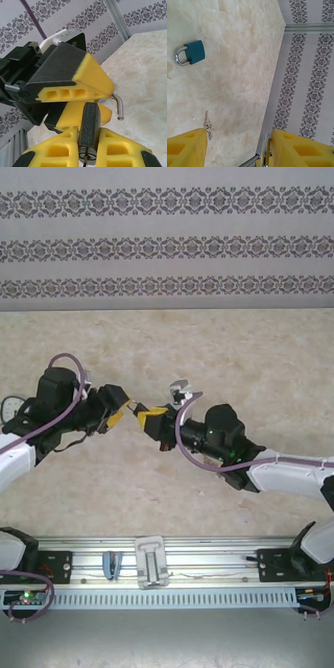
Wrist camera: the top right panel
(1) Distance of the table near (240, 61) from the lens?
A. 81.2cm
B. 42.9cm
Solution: B.
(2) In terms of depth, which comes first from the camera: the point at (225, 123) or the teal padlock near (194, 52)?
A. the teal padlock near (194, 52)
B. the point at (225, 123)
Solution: A.
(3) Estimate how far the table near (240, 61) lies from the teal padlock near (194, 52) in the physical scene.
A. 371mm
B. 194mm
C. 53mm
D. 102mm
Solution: B.
